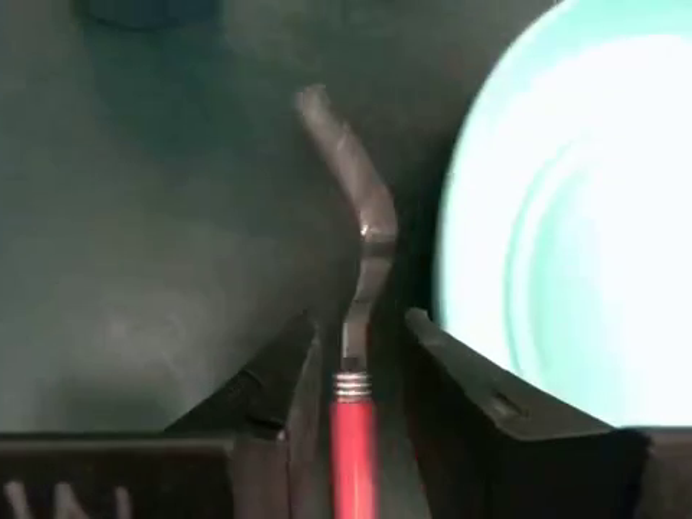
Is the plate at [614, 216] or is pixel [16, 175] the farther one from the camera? The plate at [614, 216].
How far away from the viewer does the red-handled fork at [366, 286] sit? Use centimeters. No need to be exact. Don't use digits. Fifteen centimetres.
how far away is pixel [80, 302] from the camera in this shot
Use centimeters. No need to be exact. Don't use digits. Fourteen centimetres.
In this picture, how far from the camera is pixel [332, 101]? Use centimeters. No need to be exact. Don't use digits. Sixteen centimetres.
